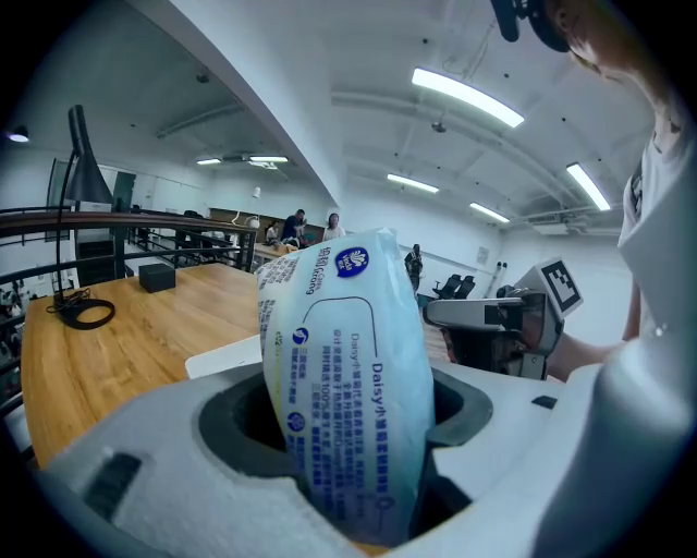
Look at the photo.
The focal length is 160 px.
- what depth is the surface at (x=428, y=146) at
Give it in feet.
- Approx. 9 feet
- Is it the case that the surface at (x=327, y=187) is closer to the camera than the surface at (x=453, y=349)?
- No
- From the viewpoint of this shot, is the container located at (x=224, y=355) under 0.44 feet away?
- No
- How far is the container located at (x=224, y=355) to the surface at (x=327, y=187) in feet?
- Approx. 12 feet
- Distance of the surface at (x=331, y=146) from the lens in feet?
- Approx. 9 feet
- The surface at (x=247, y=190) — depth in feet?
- Approx. 16 feet
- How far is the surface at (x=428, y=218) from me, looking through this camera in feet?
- Approx. 15 feet
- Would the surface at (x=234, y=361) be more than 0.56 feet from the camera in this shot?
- Yes
